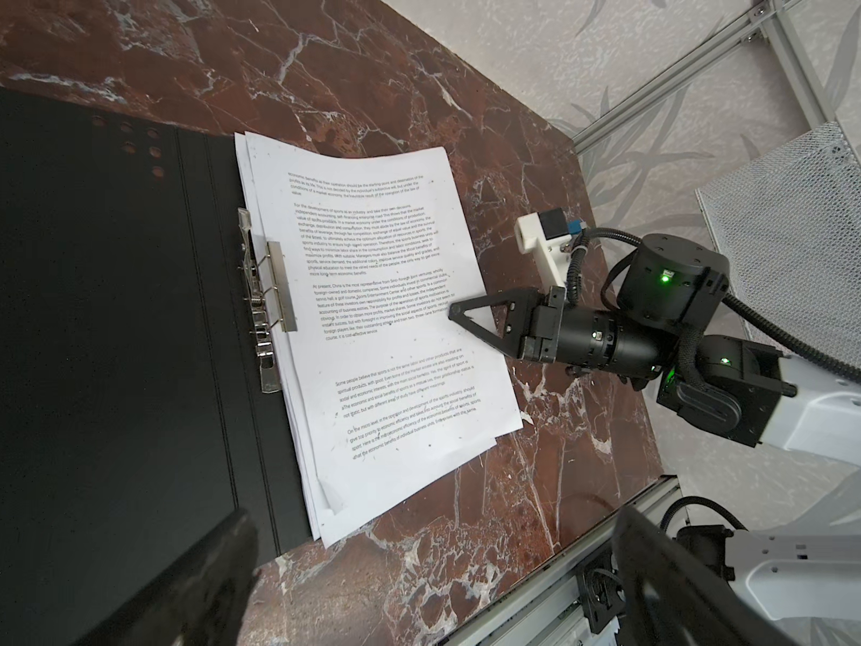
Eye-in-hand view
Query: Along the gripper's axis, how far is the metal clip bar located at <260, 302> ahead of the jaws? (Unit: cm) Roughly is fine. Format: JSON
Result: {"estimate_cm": 20}
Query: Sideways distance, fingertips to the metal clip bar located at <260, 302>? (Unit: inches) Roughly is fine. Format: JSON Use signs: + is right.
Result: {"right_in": -5}
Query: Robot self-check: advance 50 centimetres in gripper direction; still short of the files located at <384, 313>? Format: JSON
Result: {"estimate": false}
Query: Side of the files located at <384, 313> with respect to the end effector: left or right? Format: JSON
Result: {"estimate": "left"}
